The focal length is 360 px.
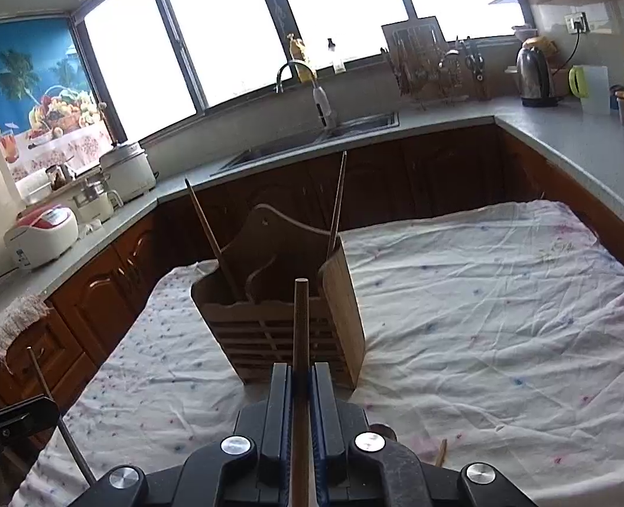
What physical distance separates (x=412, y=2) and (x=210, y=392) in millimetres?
1989

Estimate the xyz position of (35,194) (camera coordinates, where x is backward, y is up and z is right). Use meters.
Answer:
(-1.433, 0.329, -1.385)

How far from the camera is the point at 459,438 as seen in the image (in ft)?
0.872

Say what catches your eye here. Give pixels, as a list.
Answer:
- wooden chopstick [301,328]

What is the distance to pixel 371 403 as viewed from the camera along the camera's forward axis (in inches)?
13.16

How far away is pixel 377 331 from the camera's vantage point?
426 millimetres

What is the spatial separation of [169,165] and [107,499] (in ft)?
7.680

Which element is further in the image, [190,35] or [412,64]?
[190,35]

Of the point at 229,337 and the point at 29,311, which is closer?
the point at 229,337

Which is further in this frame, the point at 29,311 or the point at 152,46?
the point at 152,46

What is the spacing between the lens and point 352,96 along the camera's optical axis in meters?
1.714

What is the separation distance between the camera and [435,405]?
0.306 metres

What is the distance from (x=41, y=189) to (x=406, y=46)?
1877mm

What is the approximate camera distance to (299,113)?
1.823 metres

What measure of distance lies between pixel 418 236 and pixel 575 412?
0.386m

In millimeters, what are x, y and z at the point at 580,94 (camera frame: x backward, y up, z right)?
(-852, 528, 865)

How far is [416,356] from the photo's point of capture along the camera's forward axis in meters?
0.371

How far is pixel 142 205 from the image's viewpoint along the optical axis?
152.5 centimetres
